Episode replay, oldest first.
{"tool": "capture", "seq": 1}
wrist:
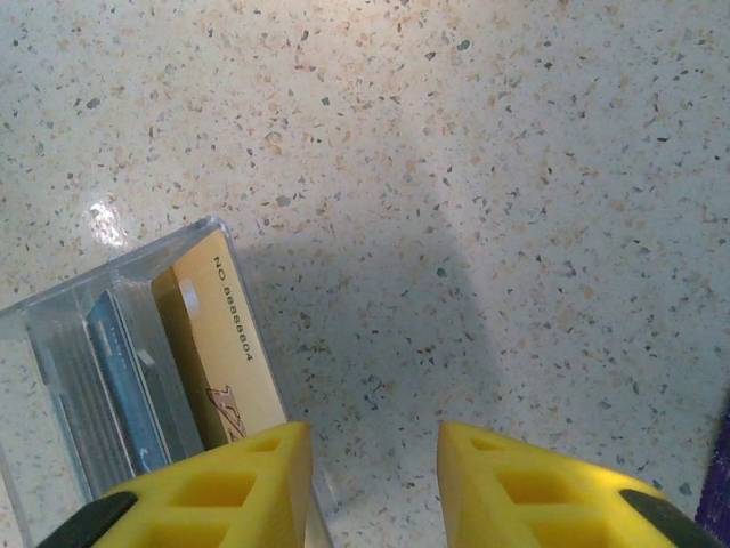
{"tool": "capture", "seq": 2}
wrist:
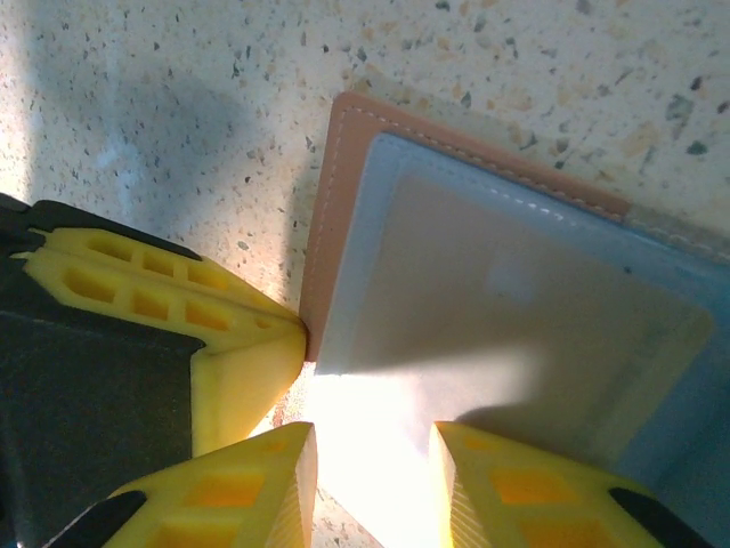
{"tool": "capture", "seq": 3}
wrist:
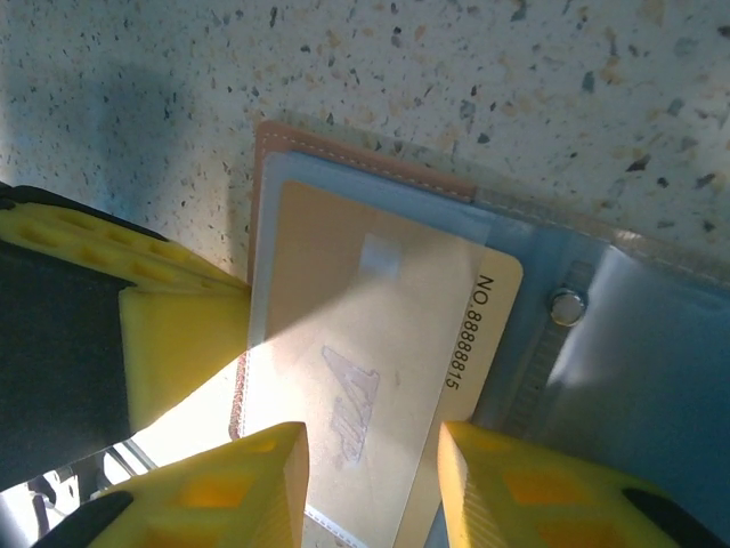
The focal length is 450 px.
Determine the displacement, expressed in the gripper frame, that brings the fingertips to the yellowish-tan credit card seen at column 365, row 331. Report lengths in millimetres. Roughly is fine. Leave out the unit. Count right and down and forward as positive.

[-2, -17, 16]

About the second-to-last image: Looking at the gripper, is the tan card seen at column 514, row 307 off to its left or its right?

right

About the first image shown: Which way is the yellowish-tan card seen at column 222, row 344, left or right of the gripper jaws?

left

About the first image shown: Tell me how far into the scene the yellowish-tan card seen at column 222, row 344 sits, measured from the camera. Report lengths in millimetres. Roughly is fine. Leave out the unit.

109

